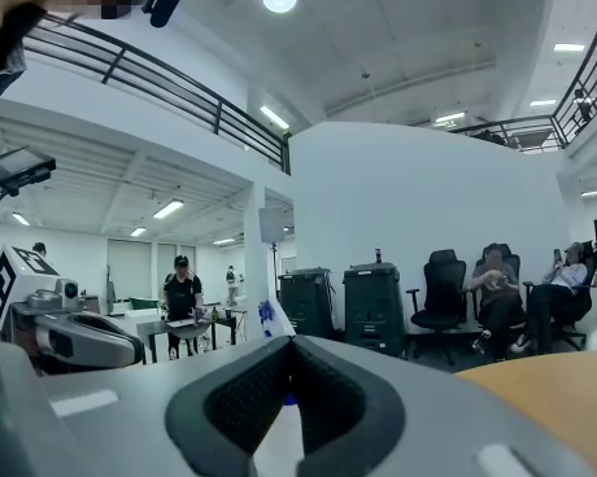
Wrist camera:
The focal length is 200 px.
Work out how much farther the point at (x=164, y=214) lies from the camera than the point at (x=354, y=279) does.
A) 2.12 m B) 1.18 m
B
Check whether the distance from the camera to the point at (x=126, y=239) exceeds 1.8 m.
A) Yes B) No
A
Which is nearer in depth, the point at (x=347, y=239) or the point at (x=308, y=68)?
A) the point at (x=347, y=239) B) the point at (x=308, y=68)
A
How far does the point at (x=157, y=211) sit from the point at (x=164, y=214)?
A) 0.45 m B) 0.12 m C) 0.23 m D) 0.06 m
B
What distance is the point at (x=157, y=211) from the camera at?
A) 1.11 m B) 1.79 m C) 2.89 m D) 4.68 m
C
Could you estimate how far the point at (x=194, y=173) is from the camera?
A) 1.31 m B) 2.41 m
B
